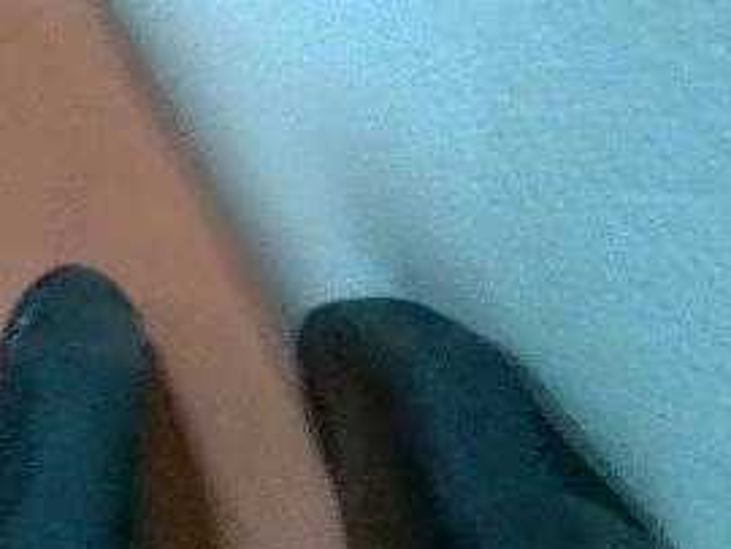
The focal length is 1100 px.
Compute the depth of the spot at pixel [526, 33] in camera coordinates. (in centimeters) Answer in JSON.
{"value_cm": 7.6}
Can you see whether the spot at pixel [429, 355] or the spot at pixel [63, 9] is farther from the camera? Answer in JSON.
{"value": "spot at pixel [63, 9]"}
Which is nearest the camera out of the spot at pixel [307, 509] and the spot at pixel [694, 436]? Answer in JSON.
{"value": "spot at pixel [694, 436]"}
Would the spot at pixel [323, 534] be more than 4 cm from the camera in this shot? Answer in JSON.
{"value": true}
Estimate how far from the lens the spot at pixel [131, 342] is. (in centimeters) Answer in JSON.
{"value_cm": 9.1}
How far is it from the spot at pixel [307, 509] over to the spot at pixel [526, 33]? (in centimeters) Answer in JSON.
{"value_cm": 4.7}
